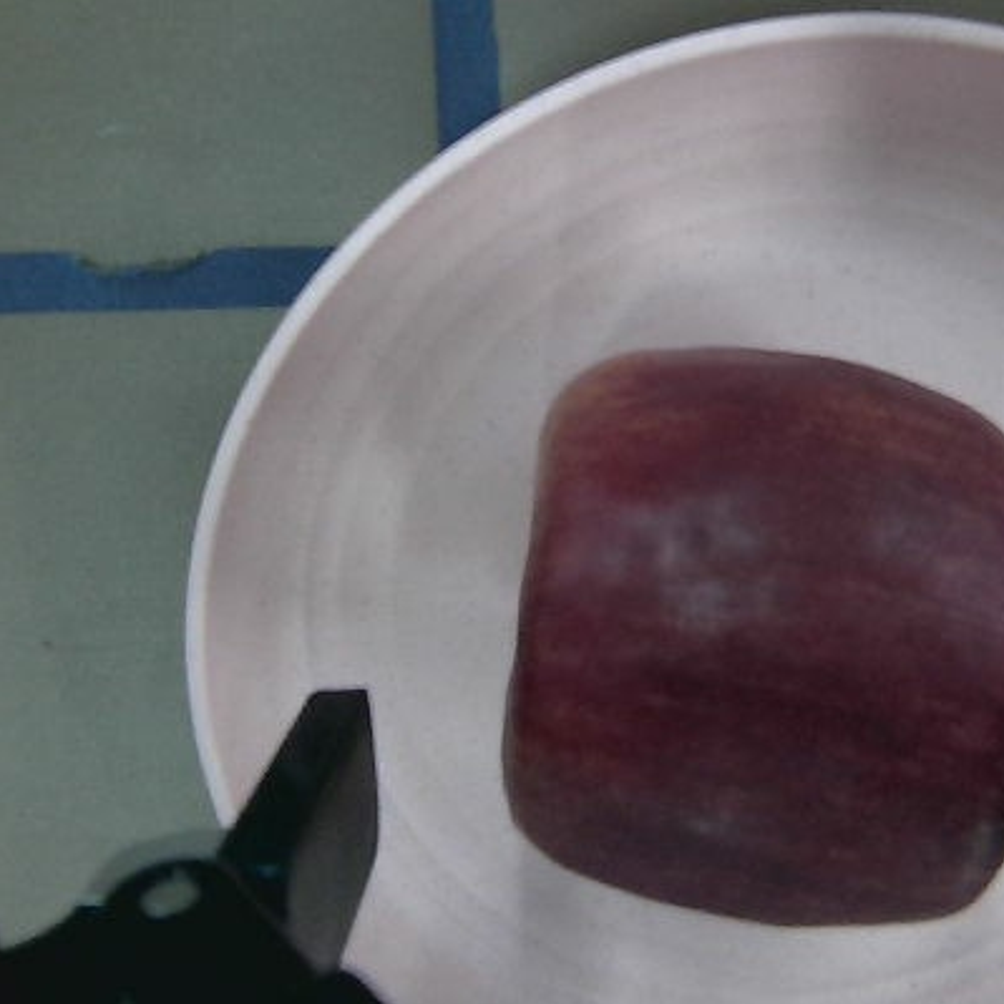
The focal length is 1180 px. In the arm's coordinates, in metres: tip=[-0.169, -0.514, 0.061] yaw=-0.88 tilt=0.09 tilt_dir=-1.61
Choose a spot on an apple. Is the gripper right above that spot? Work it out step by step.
Apple: pixel (783, 602)
Where the gripper would land: (724, 721)
Gap right in the image: about 0.003 m
Gap up in the image: about 0.029 m
Image right, in the arm's axes = (cos(yaw), sin(yaw)) = (cos(-0.88), sin(-0.88)) = (0.637, -0.771)
Image up, in the arm's axes = (-sin(yaw), cos(yaw)) = (0.771, 0.637)
Move = gap right * image right + gap up * image up = 0.003 * (0.637, -0.771) + 0.029 * (0.771, 0.637) = (0.024, 0.016) m
New position = tip + move = (-0.169, -0.514) + (0.024, 0.016) = (-0.145, -0.498) m
Distance to move = sqrt(0.024^2 + 0.016^2) = 0.029 m
Lined up (within 0.02 m)? 0.029 >= 0.02, so no
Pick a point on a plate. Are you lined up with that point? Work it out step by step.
Plate: pixel (962, 207)
Where the gripper would land: (724, 721)
Gap right in the image: about 0.041 m
Gap up in the image: about 0.064 m
Image right, in the arm's axes = (cos(yaw), sin(yaw)) = (cos(-0.88), sin(-0.88)) = (0.637, -0.771)
Image up, in the arm's axes = (-sin(yaw), cos(yaw)) = (0.771, 0.637)
Move = gap right * image right + gap up * image up = 0.041 * (0.637, -0.771) + 0.064 * (0.771, 0.637) = (0.075, 0.009) m
New position = tip + move = (-0.169, -0.514) + (0.075, 0.009) = (-0.094, -0.505) m
Distance to move = sqrt(0.075^2 + 0.009^2) = 0.076 m
Lined up (within 0.02 m)? 0.076 >= 0.02, so no
